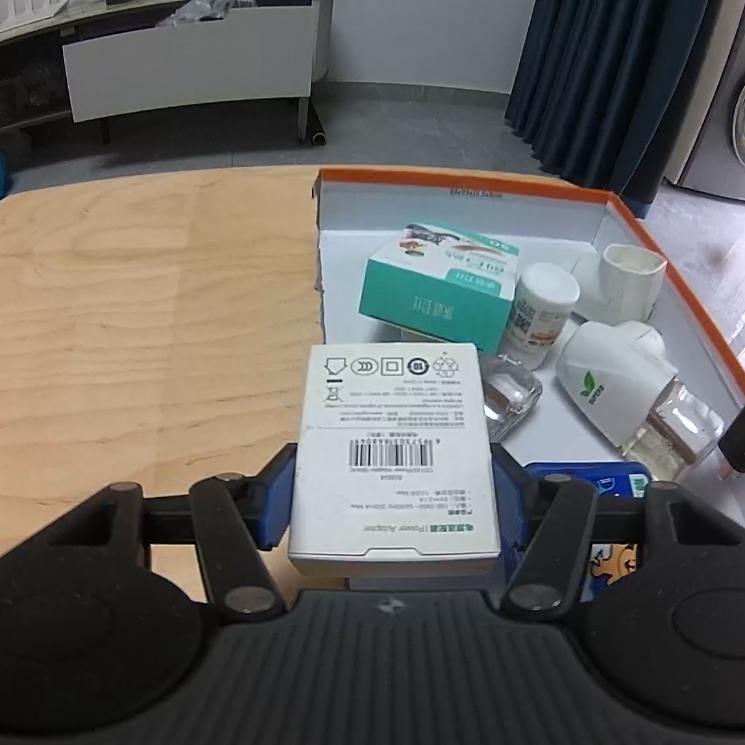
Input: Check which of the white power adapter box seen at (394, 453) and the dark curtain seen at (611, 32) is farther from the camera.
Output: The dark curtain
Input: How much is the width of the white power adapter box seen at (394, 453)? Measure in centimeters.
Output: Approximately 5.5 centimetres
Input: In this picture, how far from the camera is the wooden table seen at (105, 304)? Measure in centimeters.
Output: Approximately 26.5 centimetres
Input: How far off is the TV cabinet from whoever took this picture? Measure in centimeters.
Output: Approximately 89.4 centimetres
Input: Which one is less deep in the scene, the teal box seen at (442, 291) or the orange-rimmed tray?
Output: The teal box
